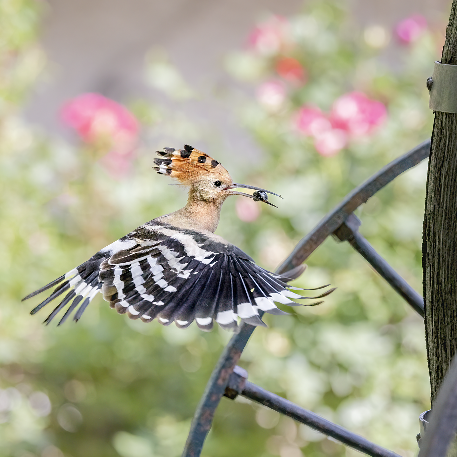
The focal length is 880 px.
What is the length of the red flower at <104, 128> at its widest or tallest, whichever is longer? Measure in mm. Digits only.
117
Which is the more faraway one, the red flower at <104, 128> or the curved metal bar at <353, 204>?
red flower
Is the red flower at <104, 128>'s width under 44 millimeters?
no
